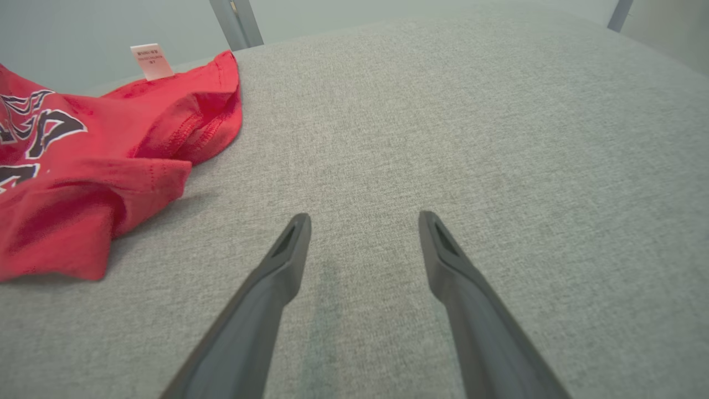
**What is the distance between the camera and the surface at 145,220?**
155 mm

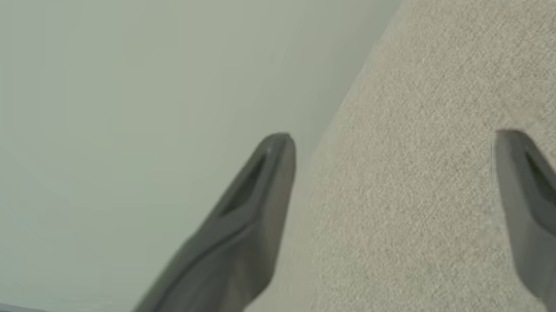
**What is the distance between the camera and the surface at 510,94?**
222 mm

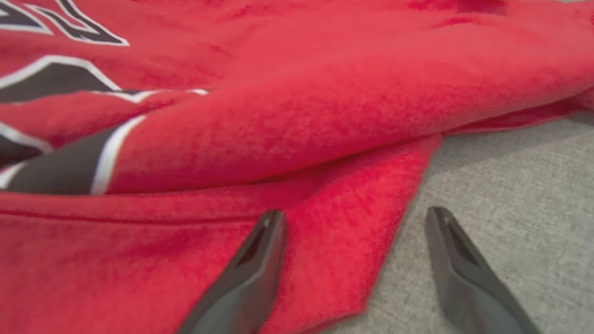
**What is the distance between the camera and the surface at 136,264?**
91 mm

